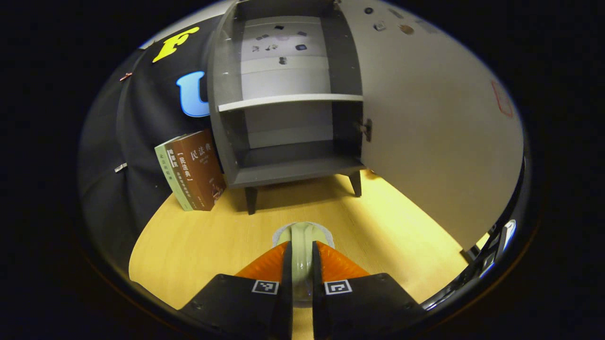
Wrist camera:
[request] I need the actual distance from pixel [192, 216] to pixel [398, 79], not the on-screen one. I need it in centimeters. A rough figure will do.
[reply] Roughly 70 centimeters in a straight line.
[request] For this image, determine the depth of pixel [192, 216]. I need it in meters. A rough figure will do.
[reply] It's 0.40 meters away.
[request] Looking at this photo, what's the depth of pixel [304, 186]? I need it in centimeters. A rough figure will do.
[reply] That's 54 centimeters.
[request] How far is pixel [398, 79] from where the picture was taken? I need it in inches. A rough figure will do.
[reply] Somewhere near 7 inches.
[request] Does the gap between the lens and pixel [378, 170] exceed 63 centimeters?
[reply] no
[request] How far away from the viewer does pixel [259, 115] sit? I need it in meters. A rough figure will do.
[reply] 0.54 meters or so.
